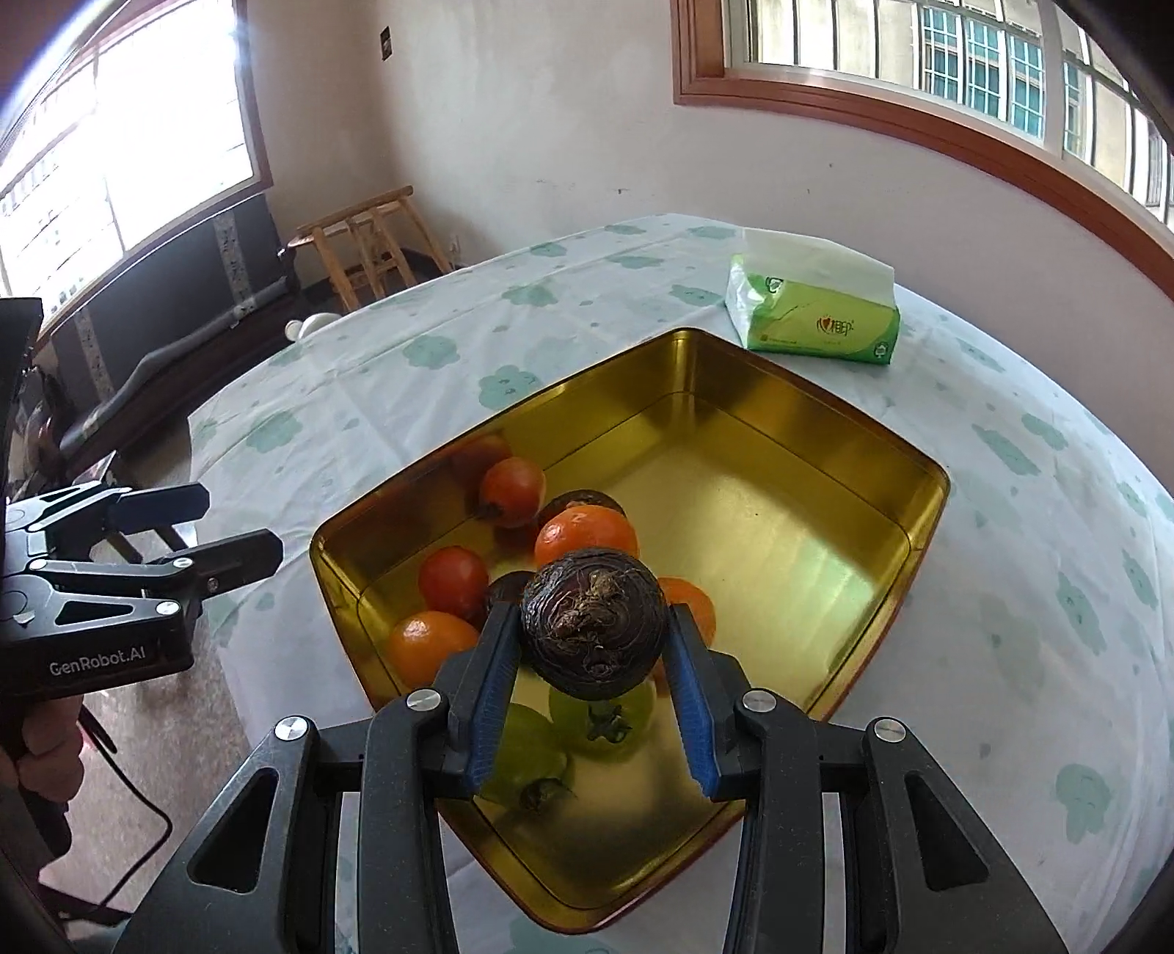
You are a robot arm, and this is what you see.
**Question:** what is distance of the green tissue pack to the camera
**Answer:** roughly 28.6 cm

**Question:** To grasp the dark brown wrinkled round fruit at (593, 607), what opening width is needed?
**Answer:** roughly 3.7 cm

**Question:** How distant is the orange at (588, 525) from the green tissue pack at (797, 293)?
**Answer:** roughly 25.9 cm

**Question:** Which of the two, the dark brown wrinkled round fruit at (593, 607) or the orange at (588, 525), is further from the camera?
**Answer:** the orange

